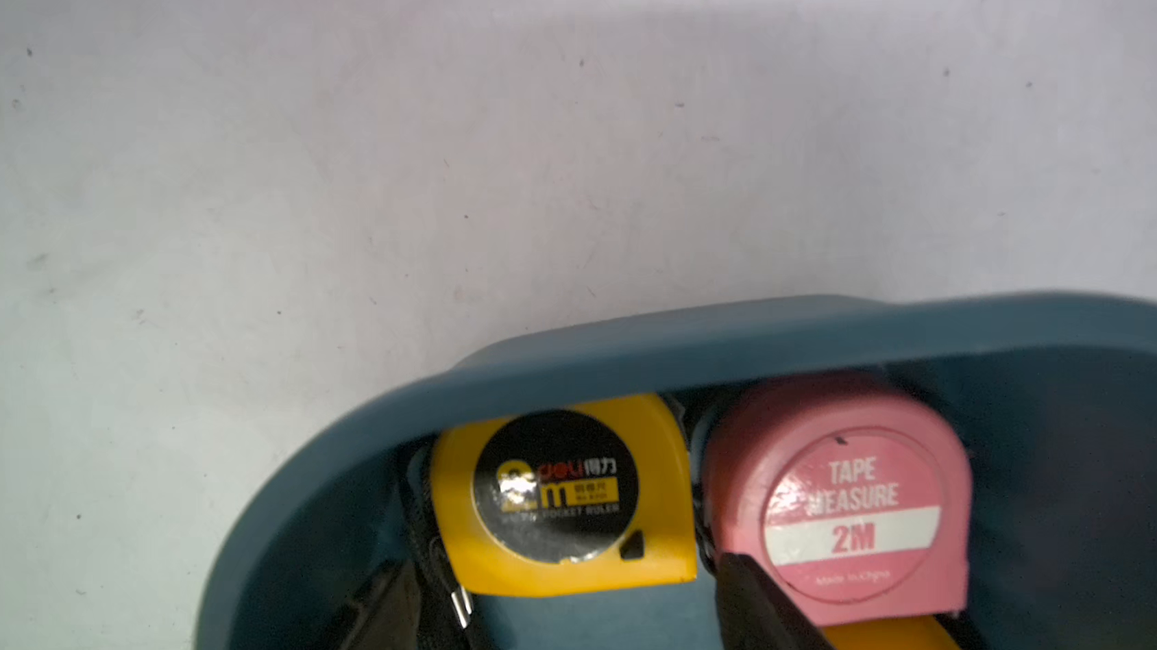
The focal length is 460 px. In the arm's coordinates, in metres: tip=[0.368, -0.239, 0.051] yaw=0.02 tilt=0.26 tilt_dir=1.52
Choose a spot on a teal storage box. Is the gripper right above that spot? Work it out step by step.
Teal storage box: at (1049, 581)
Spot straight below the gripper: (547, 559)
Error right in the picture ≈ 0.111 m
Error up in the picture ≈ -0.006 m
Picture right, in the arm's axes = (cos(yaw), sin(yaw)) = (cos(0.02), sin(0.02)) = (1.000, 0.020)
Picture up, in the arm's axes = (-sin(yaw), cos(yaw)) = (-0.020, 1.000)
Move = error right × picture right + error up × picture up = 0.111 × (1.000, 0.020) + (-0.006) × (-0.020, 1.000) = (0.111, -0.004) m
Target = tip + move = (0.368, -0.239) + (0.111, -0.004) = (0.479, -0.243) m
Distance to move = √(0.111² + (-0.004)²) = 0.111 m
Lined up (within 0.02 m)? 0.111 ≥ 0.02, so no
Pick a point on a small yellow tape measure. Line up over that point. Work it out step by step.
Small yellow tape measure: at (561, 490)
Spot straight below the gripper: (547, 559)
Error right in the picture ≈ 0.003 m
Error up in the picture ≈ 0.016 m
Picture right, in the arm's axes = (cos(yaw), sin(yaw)) = (cos(0.02), sin(0.02)) = (1.000, 0.020)
Picture up, in the arm's axes = (-sin(yaw), cos(yaw)) = (-0.020, 1.000)
Move = error right × picture right + error up × picture up = 0.003 × (1.000, 0.020) + 0.016 × (-0.020, 1.000) = (0.003, 0.016) m
Target = tip + move = (0.368, -0.239) + (0.003, 0.016) = (0.371, -0.223) m
Distance to move = √(0.003² + 0.016²) = 0.016 m
Lined up to begin with (within 0.02 m)? 0.016 < 0.02, so yes
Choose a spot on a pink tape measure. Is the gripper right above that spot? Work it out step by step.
Pink tape measure: at (835, 479)
Spot straight below the gripper: (547, 559)
Error right in the picture ≈ 0.064 m
Error up in the picture ≈ 0.015 m
Picture right, in the arm's axes = (cos(yaw), sin(yaw)) = (cos(0.02), sin(0.02)) = (1.000, 0.020)
Picture up, in the arm's axes = (-sin(yaw), cos(yaw)) = (-0.020, 1.000)
Move = error right × picture right + error up × picture up = 0.064 × (1.000, 0.020) + 0.015 × (-0.020, 1.000) = (0.064, 0.016) m
Target = tip + move = (0.368, -0.239) + (0.064, 0.016) = (0.432, -0.223) m
Distance to move = √(0.064² + 0.016²) = 0.066 m
Lined up (within 0.02 m)? 0.066 ≥ 0.02, so no
